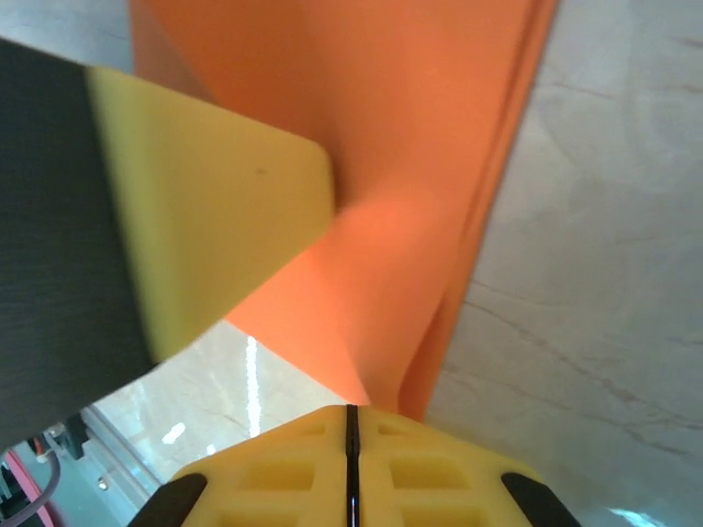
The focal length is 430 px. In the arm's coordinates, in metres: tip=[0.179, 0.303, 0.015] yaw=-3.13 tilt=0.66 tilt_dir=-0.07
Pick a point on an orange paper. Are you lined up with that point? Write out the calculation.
Orange paper: at (411, 88)
Going straight down, the gripper lands at: (371, 409)
Offset right in the image ≈ 0.009 m
Offset up in the image ≈ 0.067 m
Image right, in the arm's axes = (cos(yaw), sin(yaw)) = (cos(-3.13), sin(-3.13)) = (-1.000, -0.012)
Image up, in the arm's axes = (-sin(yaw), cos(yaw)) = (0.012, -1.000)
Move = offset right × image right + offset up × image up = 0.009 × (-1.000, -0.012) + 0.067 × (0.012, -1.000) = (-0.008, -0.067) m
Goal = tip + move = (0.179, 0.303) + (-0.008, -0.067) = (0.171, 0.236) m
Length of the move = √((-0.008)² + (-0.067)²) = 0.067 m
Lined up (within 0.02 m)? 0.067 ≥ 0.02, so no
